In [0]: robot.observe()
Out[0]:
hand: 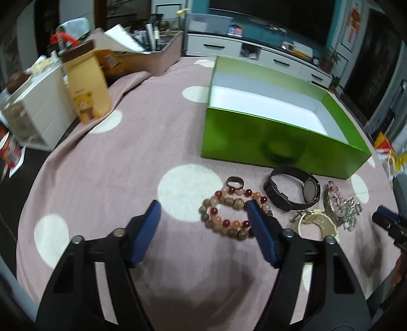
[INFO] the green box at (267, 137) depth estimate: 15.4 centimeters
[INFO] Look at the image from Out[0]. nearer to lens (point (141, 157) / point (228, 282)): point (228, 282)
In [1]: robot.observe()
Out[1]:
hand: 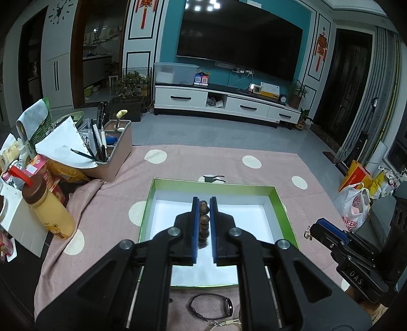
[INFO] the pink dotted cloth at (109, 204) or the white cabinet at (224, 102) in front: the pink dotted cloth
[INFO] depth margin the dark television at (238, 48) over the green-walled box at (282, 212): 126.5 centimeters
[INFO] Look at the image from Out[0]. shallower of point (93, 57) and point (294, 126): point (294, 126)
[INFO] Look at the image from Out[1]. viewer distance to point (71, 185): 31.1 centimeters
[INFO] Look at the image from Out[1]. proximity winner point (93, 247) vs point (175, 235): point (175, 235)
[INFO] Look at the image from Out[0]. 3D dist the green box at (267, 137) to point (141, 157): 14.9 centimeters
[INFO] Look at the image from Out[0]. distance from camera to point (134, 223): 8.1 centimeters
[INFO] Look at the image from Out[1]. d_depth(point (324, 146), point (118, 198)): 167.7 centimeters
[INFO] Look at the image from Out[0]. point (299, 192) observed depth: 17.5 centimeters
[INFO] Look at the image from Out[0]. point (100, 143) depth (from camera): 19.0 centimeters
